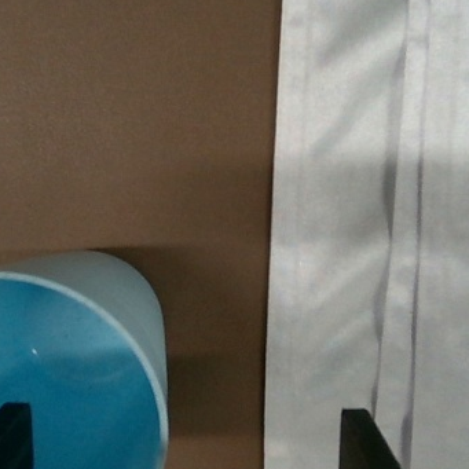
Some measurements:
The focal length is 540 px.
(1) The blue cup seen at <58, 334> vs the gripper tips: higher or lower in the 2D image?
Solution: higher
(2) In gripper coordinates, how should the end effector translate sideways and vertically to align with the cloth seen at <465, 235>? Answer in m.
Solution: right 0.102 m, up 0.057 m
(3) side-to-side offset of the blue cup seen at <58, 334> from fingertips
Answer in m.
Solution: left 0.052 m
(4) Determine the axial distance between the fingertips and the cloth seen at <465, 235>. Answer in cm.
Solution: 3.9 cm
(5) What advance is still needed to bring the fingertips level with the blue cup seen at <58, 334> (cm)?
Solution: 4.2 cm
